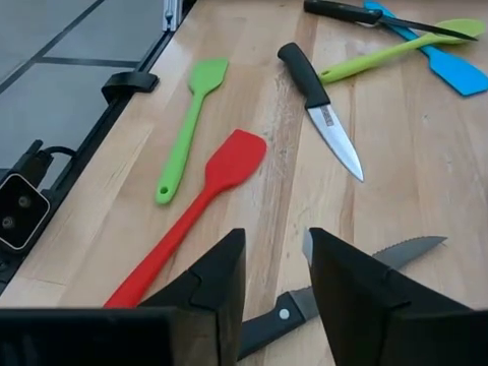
The pale steel blade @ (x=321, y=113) would linger in the frame longest under a pan in which direction, right or left?
1. left 2. right
2
From which side should air be blown at the pale steel blade to move it toward the photo's middle, right or left?
1. right 2. left
1
